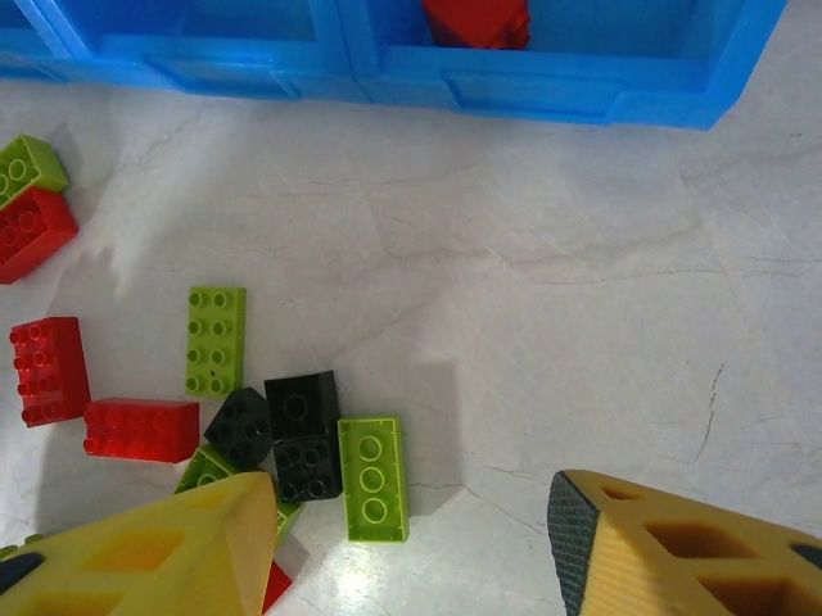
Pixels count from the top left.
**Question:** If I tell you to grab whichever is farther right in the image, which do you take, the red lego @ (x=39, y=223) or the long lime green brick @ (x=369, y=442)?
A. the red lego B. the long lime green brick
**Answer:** B

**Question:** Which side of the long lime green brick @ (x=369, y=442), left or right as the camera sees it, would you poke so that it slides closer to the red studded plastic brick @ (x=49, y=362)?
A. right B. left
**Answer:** A

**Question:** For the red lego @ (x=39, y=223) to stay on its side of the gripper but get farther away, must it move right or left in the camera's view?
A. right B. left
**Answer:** B

